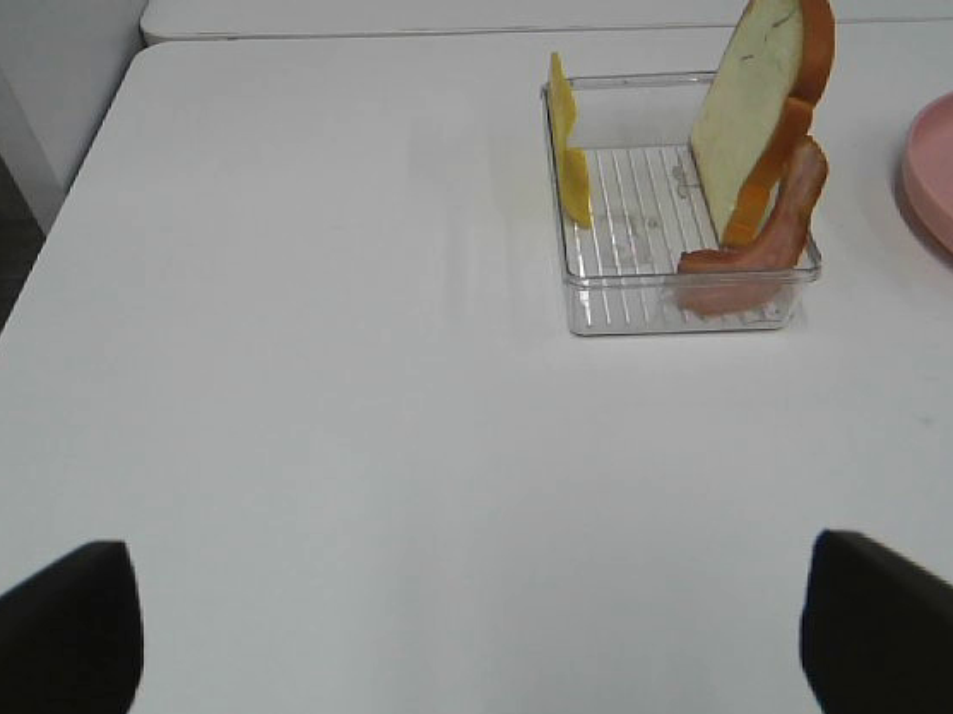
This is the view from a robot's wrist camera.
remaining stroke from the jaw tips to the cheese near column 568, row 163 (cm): 41.5
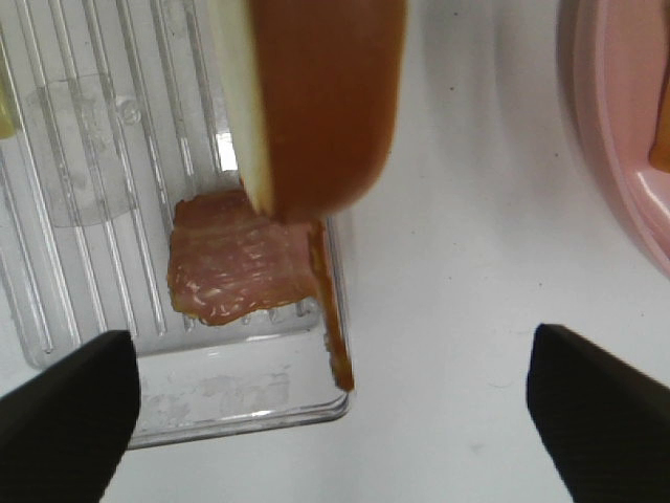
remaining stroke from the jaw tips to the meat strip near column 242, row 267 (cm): 6.4
